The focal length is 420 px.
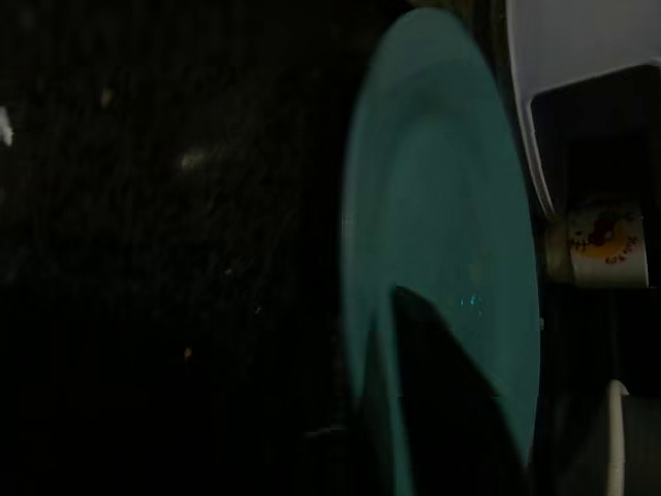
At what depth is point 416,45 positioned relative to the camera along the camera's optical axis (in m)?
0.122

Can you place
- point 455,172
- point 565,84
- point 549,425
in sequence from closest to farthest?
point 455,172, point 565,84, point 549,425

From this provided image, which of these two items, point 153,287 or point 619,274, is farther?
point 619,274

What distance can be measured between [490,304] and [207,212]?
0.160 m

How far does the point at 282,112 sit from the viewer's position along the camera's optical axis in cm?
11.6

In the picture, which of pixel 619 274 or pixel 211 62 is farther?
pixel 619 274

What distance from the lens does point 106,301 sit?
0.080m

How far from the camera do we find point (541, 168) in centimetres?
31.5

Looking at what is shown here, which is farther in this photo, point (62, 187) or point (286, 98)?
point (286, 98)

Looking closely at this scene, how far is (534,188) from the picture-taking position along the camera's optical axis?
32.6 cm

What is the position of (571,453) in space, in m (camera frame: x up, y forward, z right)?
(-0.182, 0.346, 0.202)

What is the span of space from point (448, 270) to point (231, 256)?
0.332ft

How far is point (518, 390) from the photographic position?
210mm

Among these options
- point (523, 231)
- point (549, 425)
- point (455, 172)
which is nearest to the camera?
point (455, 172)

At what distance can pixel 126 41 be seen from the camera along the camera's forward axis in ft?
0.273

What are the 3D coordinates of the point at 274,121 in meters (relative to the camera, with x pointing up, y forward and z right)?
(0.031, 0.114, -0.015)

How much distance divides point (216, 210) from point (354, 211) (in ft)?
0.118

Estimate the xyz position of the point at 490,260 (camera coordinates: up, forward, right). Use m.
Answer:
(-0.013, 0.209, 0.080)

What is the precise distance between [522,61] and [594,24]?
0.044 metres

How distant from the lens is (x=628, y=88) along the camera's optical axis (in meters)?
0.307

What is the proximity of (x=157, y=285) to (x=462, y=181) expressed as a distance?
14.0cm

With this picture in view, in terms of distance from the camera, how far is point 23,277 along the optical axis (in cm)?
7.1

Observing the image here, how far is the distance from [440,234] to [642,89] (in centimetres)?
24.3
